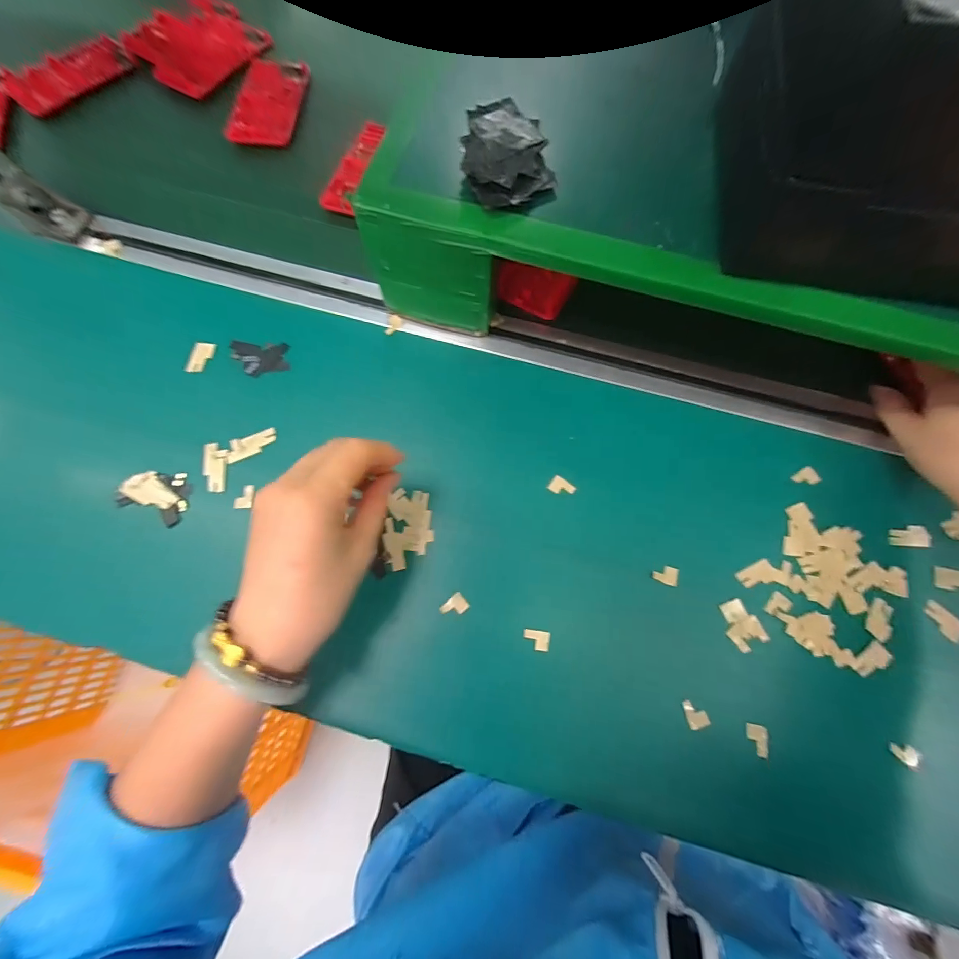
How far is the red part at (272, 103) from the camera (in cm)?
41.9
